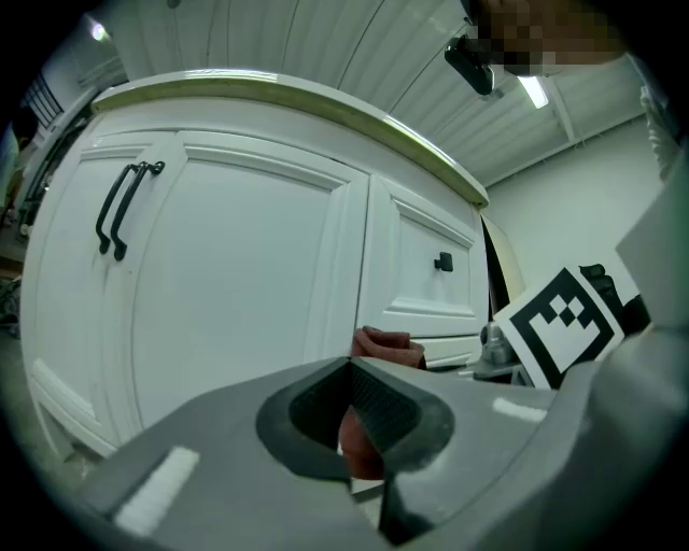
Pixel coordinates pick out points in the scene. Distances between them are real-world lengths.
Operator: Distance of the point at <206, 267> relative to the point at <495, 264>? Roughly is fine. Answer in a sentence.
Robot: The actual distance between the point at <495, 264> and the point at <206, 267> is close to 207 centimeters.
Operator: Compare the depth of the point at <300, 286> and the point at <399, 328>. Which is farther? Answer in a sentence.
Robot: Of the two, the point at <300, 286> and the point at <399, 328>, the farther is the point at <399, 328>.
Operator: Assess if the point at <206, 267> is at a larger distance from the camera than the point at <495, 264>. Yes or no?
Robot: no
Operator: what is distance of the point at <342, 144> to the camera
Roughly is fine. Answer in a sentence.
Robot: From where the picture was taken, the point at <342, 144> is about 21 centimeters away.
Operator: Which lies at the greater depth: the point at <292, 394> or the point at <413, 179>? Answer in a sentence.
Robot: Comparing how far the point at <292, 394> and the point at <413, 179> are from the camera, the farther is the point at <413, 179>.
